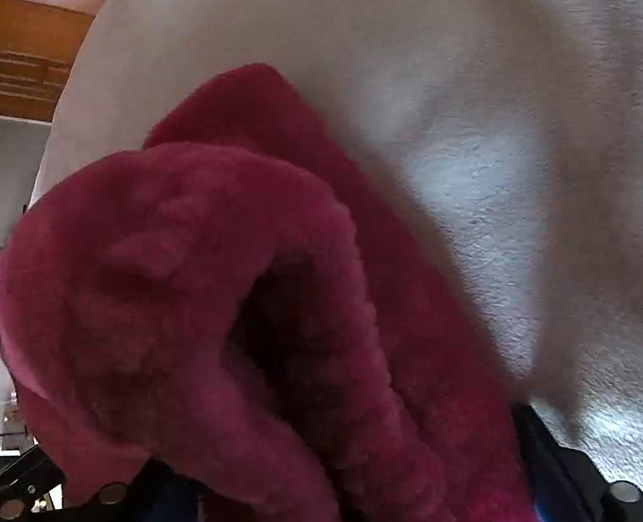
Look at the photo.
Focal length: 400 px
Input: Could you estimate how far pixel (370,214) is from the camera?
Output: About 12.6 centimeters.
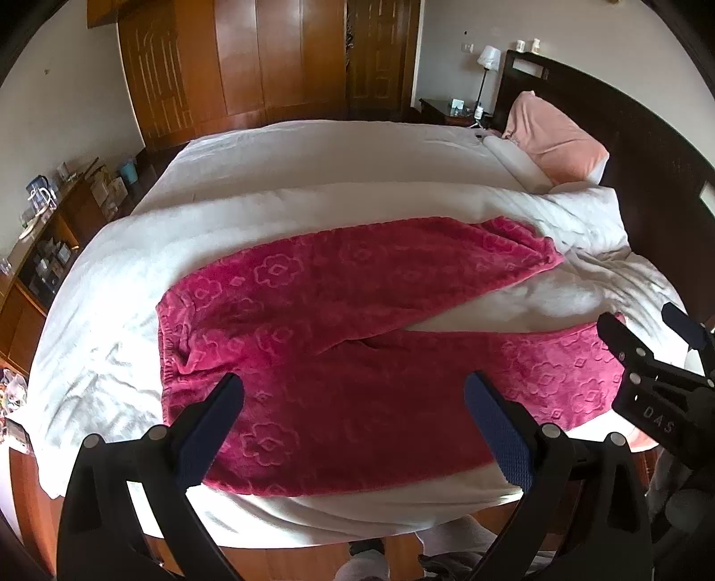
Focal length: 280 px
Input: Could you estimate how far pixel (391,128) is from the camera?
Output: About 131.6 centimeters.
